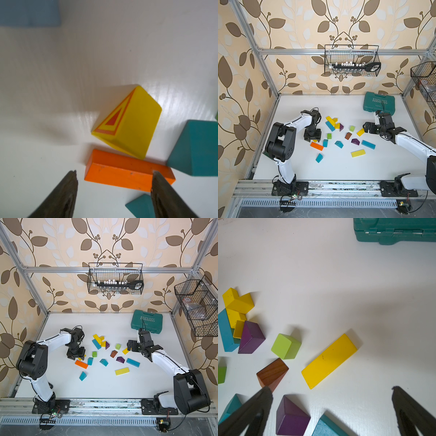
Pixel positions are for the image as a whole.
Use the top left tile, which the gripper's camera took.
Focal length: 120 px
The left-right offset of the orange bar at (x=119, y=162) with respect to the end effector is 0.5 cm right.
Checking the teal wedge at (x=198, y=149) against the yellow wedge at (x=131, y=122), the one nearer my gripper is the yellow wedge.
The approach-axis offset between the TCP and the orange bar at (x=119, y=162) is 1.8 cm.
